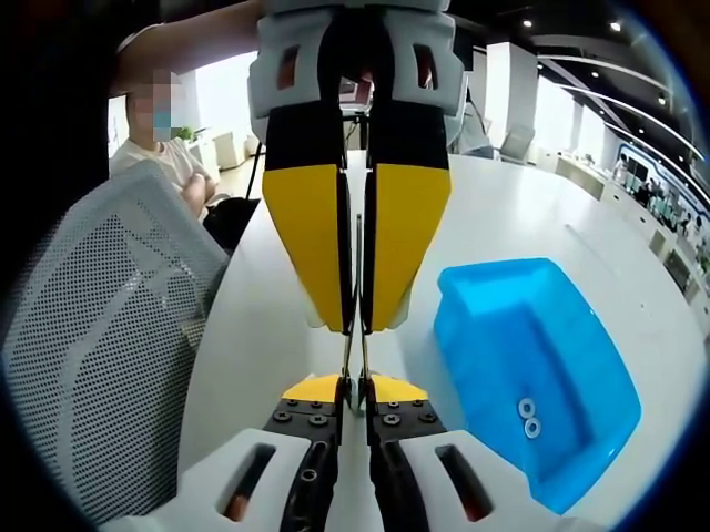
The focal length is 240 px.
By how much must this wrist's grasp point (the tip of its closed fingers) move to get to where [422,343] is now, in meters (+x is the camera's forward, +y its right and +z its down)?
(0.038, 0.043, -0.008)

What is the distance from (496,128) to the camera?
9.569 feet

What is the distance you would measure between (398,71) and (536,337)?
0.209 metres

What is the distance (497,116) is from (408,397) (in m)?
4.462

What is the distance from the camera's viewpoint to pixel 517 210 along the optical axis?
34.7cm

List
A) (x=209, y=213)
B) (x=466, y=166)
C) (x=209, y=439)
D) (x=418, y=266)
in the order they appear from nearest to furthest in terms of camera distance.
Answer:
(x=418, y=266), (x=209, y=439), (x=466, y=166), (x=209, y=213)

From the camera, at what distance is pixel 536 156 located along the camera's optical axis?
230.6 cm

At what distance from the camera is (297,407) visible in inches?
2.94

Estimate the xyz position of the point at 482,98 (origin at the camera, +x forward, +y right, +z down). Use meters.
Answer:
(2.814, 2.146, -2.993)

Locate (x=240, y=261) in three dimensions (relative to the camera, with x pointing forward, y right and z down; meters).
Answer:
(0.241, -0.134, -0.011)

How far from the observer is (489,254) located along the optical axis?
0.246 meters

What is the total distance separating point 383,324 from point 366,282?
0.013 metres

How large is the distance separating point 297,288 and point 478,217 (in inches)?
10.89

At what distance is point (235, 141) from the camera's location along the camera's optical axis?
313.1 cm

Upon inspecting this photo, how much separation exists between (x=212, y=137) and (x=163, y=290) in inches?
157.75

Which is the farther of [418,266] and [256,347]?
[256,347]

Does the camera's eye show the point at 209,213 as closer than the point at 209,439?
No

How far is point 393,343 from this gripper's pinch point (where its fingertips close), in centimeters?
4.5

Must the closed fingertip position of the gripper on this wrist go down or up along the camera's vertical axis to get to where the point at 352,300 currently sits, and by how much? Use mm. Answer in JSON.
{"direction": "up", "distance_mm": 53}

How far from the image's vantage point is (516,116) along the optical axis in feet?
8.642

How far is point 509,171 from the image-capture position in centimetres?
57.5

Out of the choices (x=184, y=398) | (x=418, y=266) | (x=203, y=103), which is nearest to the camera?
(x=418, y=266)

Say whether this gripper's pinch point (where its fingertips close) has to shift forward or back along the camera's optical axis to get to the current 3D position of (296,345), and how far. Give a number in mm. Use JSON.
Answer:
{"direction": "forward", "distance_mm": 38}

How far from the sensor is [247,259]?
24.3 cm

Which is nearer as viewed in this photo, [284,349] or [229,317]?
[284,349]

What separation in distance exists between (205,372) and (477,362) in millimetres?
184

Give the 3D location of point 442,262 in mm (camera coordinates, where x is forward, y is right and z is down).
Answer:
(235, 88, -9)
